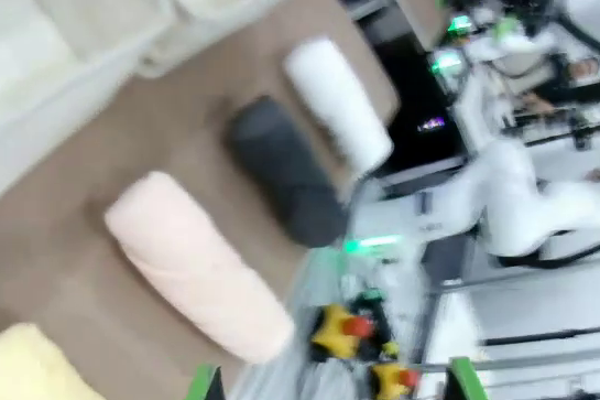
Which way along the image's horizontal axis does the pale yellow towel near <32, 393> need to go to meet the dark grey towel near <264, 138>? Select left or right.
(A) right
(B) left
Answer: A
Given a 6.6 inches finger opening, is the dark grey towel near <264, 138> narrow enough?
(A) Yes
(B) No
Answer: A
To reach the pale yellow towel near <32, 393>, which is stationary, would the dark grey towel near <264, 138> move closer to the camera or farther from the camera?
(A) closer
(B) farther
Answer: A
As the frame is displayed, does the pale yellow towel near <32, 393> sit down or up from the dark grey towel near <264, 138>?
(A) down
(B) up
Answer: A
